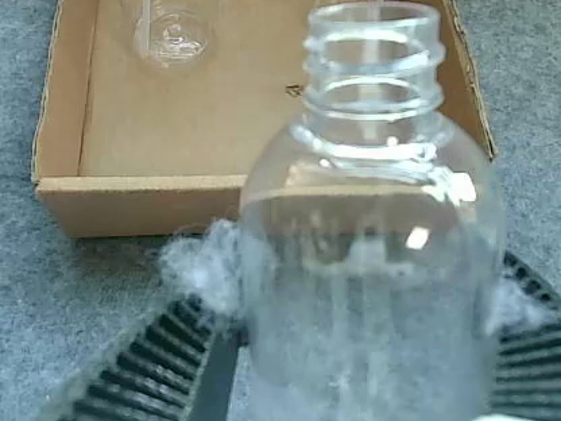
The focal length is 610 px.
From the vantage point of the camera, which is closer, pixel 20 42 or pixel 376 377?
pixel 376 377

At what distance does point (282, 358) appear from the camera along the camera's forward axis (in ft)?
0.36

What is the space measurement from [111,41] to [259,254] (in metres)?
0.21

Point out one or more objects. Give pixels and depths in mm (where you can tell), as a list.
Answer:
- clear bottle (368, 247)
- cardboard box (139, 200): 206 mm

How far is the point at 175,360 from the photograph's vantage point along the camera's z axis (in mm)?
102

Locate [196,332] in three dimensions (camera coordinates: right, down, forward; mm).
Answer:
(-15, 22, 109)

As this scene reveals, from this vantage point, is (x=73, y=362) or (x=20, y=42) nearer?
(x=73, y=362)

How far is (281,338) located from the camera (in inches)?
4.25

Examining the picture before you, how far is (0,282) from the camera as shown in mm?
226

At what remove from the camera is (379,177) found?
0.10 metres

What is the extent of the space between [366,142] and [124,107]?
0.18 m

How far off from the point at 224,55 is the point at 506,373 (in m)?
0.21

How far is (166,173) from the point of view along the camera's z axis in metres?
0.25

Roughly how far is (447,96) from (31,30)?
0.632ft

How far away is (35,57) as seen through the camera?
0.28 metres

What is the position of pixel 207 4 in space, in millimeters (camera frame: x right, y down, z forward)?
(-32, -91, 264)

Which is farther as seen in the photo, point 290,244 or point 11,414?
point 11,414

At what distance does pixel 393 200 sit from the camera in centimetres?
10.0
